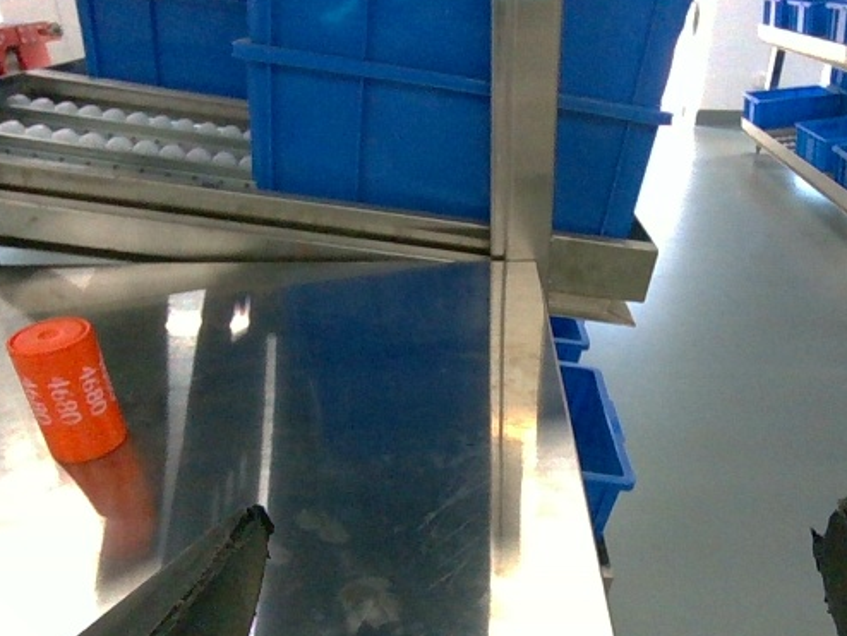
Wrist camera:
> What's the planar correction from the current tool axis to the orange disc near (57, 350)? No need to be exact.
Left 26 cm / down 12 cm
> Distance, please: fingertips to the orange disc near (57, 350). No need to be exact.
Roughly 40 cm
